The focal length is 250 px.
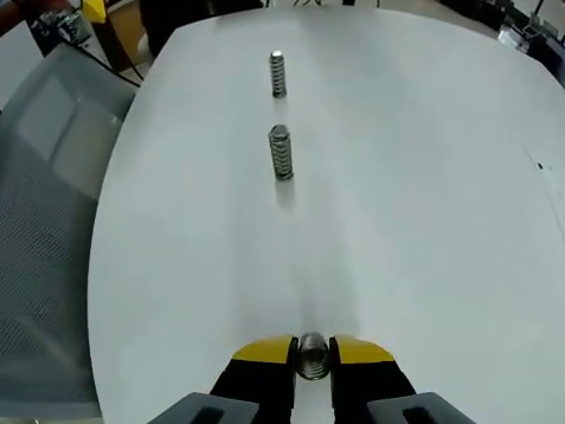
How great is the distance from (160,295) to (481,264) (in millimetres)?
283

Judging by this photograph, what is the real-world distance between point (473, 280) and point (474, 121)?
21.9cm

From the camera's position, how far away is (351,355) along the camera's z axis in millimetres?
83

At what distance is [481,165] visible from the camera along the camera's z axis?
0.705ft

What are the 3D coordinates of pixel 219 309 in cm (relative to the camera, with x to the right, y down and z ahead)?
(-4.9, 7.3, 17.7)

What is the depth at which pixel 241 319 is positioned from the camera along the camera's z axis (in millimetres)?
173

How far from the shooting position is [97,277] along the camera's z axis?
0.195m

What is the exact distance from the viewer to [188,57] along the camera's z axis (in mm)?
344

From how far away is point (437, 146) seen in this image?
0.228 meters

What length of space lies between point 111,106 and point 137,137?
0.335 ft

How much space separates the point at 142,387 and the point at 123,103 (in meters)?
0.372

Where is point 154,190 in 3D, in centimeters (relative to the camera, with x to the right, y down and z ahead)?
(-12.9, -2.4, 22.9)

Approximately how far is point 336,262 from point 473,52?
56.4cm

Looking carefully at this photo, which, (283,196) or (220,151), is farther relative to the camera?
(220,151)

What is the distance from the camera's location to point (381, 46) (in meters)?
0.324

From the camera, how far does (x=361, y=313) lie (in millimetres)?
167

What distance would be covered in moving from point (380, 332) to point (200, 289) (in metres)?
0.142

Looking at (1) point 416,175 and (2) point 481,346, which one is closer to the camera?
(2) point 481,346

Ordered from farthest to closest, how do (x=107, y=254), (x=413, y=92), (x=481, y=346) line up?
1. (x=413, y=92)
2. (x=107, y=254)
3. (x=481, y=346)

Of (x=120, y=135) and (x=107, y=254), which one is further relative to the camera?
(x=120, y=135)

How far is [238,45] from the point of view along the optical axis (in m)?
0.343

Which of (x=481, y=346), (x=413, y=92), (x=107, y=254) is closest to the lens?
(x=481, y=346)

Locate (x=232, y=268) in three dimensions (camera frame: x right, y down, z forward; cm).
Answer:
(-3.9, 4.3, 19.0)
